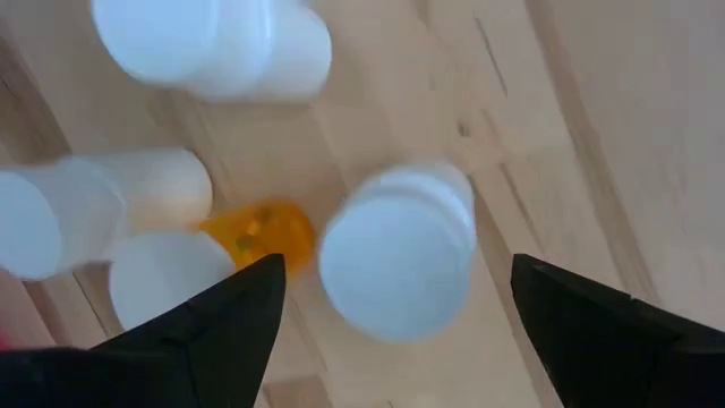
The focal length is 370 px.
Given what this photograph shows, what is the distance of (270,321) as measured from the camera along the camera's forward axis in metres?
0.092

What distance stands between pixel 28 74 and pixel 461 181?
0.735 ft

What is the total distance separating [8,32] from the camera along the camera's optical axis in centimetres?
18.5

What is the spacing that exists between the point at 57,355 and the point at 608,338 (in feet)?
0.276

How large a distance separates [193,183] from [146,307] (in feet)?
0.217

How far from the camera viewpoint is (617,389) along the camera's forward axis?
6.7cm

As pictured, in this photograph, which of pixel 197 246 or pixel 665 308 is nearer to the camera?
pixel 197 246

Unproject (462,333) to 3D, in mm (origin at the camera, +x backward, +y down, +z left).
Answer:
(-156, 55, -40)

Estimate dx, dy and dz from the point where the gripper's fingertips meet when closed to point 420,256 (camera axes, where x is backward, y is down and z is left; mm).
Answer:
(29, -7, -1)

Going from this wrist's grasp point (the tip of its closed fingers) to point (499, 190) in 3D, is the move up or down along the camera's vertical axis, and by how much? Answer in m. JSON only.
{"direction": "up", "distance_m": 0.024}

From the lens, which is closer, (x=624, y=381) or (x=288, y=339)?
(x=624, y=381)

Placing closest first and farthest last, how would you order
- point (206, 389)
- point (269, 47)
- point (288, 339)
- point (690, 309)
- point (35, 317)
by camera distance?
1. point (206, 389)
2. point (269, 47)
3. point (690, 309)
4. point (288, 339)
5. point (35, 317)

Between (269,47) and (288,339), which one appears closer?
(269,47)

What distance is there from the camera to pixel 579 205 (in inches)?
5.23

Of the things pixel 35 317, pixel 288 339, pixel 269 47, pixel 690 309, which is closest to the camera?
pixel 269 47

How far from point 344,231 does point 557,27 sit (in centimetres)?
10.3

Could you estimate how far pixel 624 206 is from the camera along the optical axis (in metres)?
0.129

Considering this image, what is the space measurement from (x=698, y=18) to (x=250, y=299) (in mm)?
153

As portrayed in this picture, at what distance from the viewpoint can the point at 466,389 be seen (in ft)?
0.530

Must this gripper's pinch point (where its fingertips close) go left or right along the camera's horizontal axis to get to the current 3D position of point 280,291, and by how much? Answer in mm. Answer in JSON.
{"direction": "left", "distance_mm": 35}

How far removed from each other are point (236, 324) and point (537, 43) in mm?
127

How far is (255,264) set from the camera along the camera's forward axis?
9.7 centimetres

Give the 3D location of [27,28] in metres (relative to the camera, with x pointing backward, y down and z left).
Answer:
(-0.181, -0.088, 0.170)

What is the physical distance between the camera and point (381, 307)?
3.34 inches

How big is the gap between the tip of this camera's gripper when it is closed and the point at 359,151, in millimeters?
59

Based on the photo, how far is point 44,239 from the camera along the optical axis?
0.110m

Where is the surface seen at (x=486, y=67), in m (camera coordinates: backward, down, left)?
(-0.131, -0.049, -0.042)
